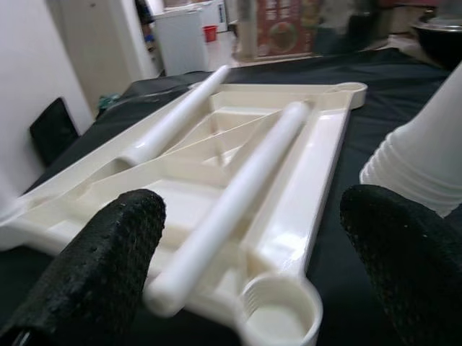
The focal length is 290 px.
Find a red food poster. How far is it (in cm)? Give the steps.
Pixel: (286, 21)
Opposite edges: (257, 28), (315, 28)
Size in pixels = 315 - 257 = 58 px
Physical size ≈ 18.5 cm
Distance from the camera = focal length × physical size / size in pixels = 290 × 18.5 / 58 = 92.5 cm
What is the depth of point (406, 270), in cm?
6.9
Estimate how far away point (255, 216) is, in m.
0.294
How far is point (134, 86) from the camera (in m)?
0.881
